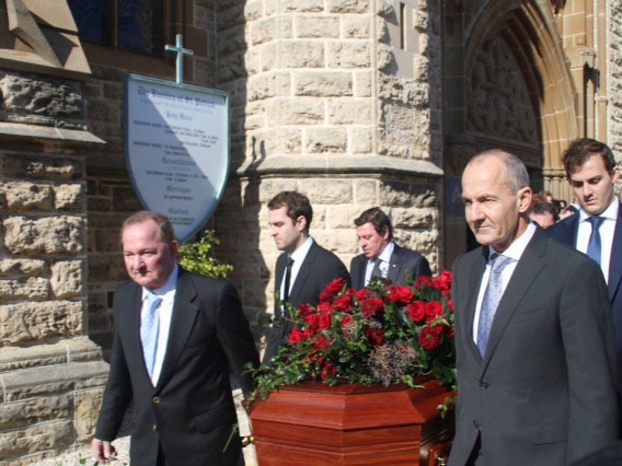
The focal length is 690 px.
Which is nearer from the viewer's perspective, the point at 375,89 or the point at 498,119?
the point at 375,89

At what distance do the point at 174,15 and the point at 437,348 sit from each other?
6493 mm

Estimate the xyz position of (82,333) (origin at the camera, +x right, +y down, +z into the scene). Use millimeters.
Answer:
(-1791, 786, 5399)

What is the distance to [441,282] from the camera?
10.2 feet

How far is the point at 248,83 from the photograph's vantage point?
7922 mm

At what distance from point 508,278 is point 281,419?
0.95 metres

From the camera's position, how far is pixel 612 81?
45.5ft

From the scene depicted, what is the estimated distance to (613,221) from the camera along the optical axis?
3.15 meters

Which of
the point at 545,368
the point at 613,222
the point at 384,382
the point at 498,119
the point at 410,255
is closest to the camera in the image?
the point at 545,368

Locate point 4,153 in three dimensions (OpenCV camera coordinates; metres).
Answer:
(-2.23, -0.58, 5.03)

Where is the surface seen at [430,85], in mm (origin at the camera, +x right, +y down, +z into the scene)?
(1454, -1785, 8321)

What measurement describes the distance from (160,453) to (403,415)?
109 cm

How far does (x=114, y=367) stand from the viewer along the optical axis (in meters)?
3.12

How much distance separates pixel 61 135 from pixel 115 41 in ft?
9.09

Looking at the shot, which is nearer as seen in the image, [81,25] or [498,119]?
[81,25]

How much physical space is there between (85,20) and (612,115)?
34.8ft

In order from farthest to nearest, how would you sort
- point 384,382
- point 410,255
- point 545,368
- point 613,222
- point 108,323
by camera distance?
point 108,323
point 410,255
point 613,222
point 384,382
point 545,368

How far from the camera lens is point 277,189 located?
24.8 ft

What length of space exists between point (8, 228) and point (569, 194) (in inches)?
419

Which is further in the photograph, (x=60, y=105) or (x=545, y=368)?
(x=60, y=105)

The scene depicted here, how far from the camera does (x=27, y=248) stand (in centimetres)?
514

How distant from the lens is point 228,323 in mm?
2986

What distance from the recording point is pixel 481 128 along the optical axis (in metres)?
11.0
